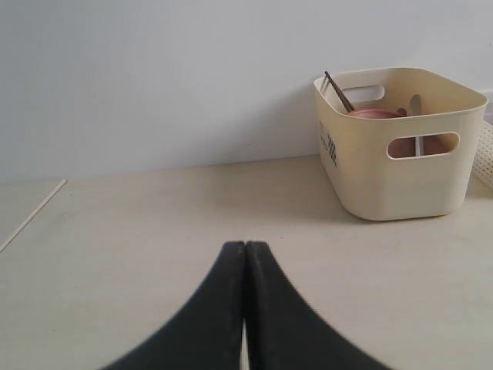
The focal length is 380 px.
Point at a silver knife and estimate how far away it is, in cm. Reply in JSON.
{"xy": [416, 105], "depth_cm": 58.1}
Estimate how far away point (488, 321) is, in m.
0.330
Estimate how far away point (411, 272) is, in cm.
39.4
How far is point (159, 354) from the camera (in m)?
0.061
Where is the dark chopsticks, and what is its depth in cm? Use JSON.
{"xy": [338, 92], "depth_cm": 57.8}
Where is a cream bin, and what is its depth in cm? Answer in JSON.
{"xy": [397, 165], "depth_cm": 43.3}
